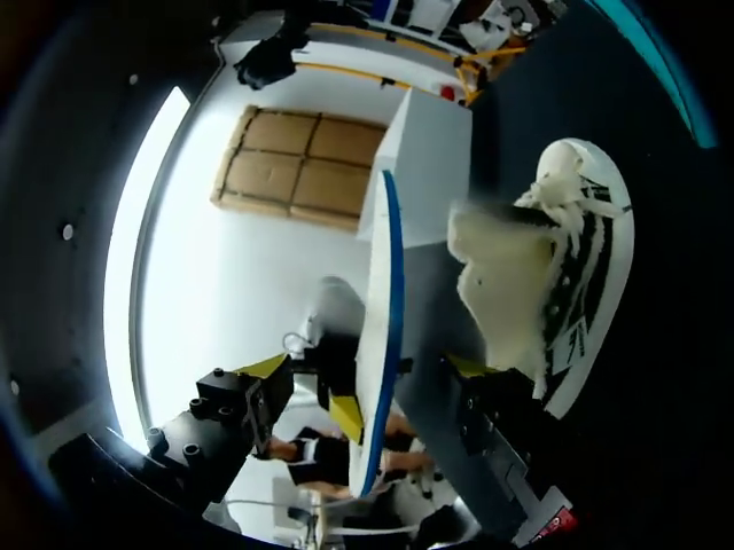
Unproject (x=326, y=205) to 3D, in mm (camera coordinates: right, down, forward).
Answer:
(-256, -411, 1457)

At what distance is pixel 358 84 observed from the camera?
1564 mm

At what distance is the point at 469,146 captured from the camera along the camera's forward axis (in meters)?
0.397

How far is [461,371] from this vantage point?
9.0 cm

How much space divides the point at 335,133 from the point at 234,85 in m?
1.271

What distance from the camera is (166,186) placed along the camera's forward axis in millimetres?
1393

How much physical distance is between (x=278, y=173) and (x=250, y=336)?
1.102m

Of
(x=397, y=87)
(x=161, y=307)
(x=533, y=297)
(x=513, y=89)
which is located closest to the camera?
(x=533, y=297)

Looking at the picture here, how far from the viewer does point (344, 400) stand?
0.551 ft

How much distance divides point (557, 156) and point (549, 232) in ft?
0.266

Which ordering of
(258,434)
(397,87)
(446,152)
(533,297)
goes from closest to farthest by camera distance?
(258,434) < (533,297) < (446,152) < (397,87)

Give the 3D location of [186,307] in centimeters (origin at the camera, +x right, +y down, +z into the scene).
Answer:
(-132.2, 26.1, 140.1)

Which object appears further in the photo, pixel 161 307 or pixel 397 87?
pixel 397 87

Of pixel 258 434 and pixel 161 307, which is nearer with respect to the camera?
pixel 258 434

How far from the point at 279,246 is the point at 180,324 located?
994 millimetres

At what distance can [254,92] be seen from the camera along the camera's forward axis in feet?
4.916

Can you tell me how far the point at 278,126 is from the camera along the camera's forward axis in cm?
143.2

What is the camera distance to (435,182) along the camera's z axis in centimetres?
38.5

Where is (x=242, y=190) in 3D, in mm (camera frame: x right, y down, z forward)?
(-826, -538, 1394)

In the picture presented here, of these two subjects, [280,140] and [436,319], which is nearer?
[436,319]

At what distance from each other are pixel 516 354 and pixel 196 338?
74.23 inches

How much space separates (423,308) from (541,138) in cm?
38.6

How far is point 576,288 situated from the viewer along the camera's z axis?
10.6 cm
